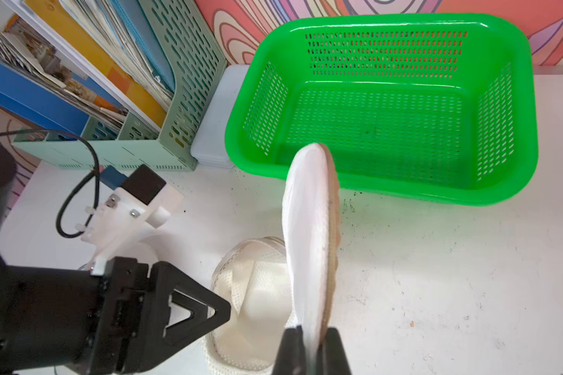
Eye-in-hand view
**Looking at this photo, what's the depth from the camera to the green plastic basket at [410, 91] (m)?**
It's 0.452 meters away.

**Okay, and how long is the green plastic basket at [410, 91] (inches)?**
around 15.2 inches

